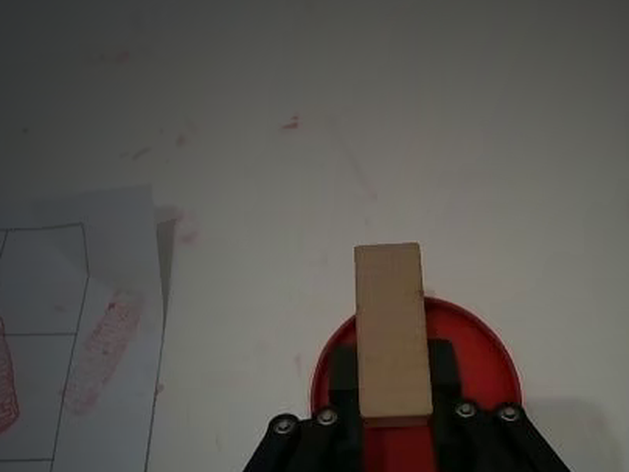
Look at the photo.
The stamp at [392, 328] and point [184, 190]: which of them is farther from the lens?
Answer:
point [184, 190]
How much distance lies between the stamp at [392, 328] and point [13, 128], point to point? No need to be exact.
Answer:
187 mm
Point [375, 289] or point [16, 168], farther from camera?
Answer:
point [16, 168]
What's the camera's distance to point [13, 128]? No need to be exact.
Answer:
261 mm
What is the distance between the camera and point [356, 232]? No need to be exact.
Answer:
231 mm
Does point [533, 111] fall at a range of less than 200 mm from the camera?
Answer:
no
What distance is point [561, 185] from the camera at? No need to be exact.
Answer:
230 mm
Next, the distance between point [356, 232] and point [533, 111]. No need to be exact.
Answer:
90 mm
